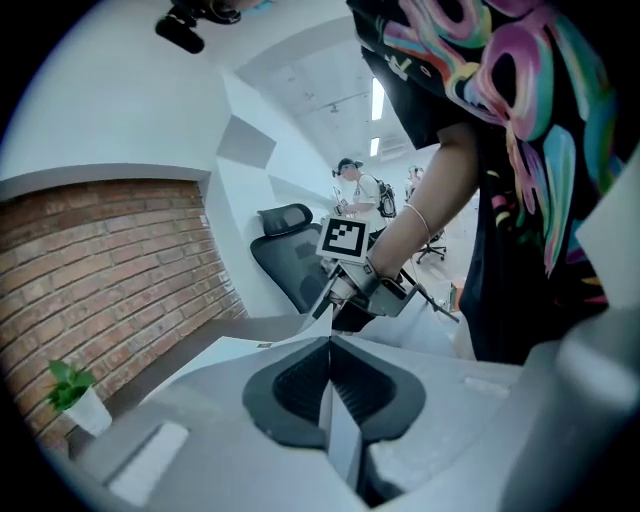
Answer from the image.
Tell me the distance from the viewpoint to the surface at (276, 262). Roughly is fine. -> 69 cm
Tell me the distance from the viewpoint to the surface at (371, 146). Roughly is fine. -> 315 cm
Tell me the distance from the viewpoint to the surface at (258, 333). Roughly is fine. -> 37 cm
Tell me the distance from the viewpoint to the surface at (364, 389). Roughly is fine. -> 7 cm
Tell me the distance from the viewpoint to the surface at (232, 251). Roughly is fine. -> 66 cm
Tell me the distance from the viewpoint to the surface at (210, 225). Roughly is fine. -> 66 cm
